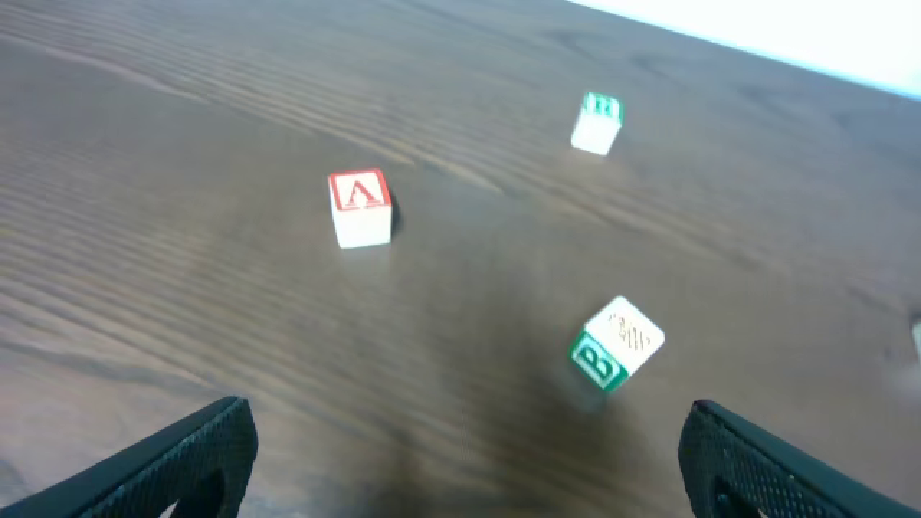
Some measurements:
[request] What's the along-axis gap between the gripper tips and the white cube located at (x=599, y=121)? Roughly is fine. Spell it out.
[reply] Twenty-eight centimetres.
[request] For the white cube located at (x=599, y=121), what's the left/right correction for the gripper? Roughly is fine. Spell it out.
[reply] Right: ten centimetres.
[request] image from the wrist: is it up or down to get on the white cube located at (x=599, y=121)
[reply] Up.
